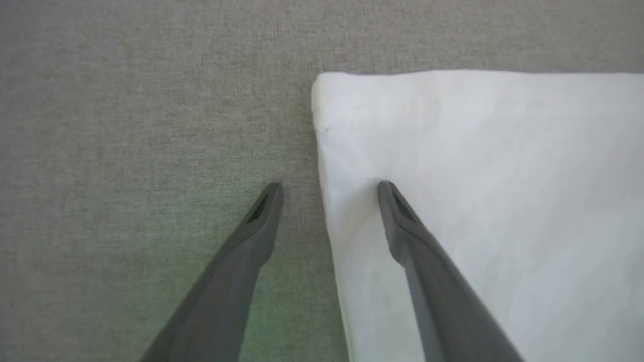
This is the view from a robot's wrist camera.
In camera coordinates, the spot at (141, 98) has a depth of 4.7 in.
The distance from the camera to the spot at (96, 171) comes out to 4.6 in.
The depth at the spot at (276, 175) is 4.8 in.
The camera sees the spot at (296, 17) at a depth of 5.0 in.
